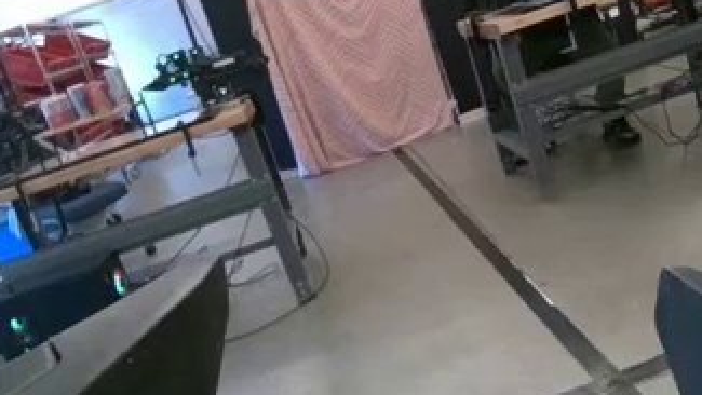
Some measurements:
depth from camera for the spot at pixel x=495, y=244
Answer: 2.88 m
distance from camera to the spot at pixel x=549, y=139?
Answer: 3.24 m
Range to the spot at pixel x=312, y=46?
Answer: 5.04 m
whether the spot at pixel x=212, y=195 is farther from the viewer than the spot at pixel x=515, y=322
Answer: Yes
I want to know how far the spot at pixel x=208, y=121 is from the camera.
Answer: 2.74 m
